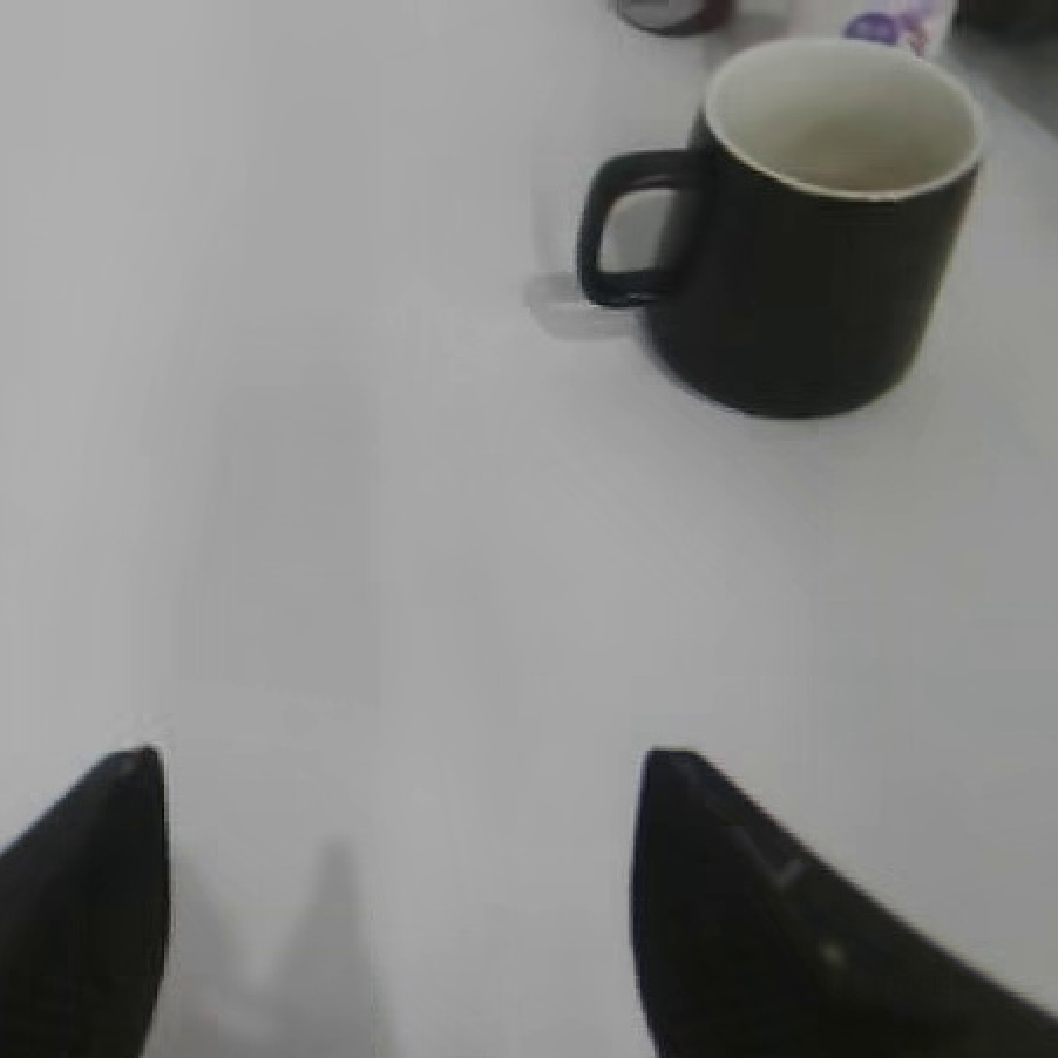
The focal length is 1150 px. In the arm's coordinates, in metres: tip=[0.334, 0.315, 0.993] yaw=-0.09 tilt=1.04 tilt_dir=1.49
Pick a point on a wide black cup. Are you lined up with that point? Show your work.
Wide black cup: at (815, 224)
Spot straight below the gripper: below the picture
Error right in the picture ≈ 0.118 m
Error up in the picture ≈ 0.221 m
Picture right, in the arm's axes = (cos(yaw), sin(yaw)) = (cos(-0.09), sin(-0.09)) = (0.996, -0.090)
Picture up, in the arm's axes = (-sin(yaw), cos(yaw)) = (0.090, 0.996)
Move = error right * picture right + error up * picture up = 0.118 * (0.996, -0.090) + 0.221 * (0.090, 0.996) = (0.137, 0.209) m
Goal = tip + move = (0.334, 0.315) + (0.137, 0.209) = (0.471, 0.524) m
Length of the move = sqrt(0.137^2 + 0.209^2) = 0.250 m
Lined up (within 0.02 m)? 0.250 >= 0.02, so no
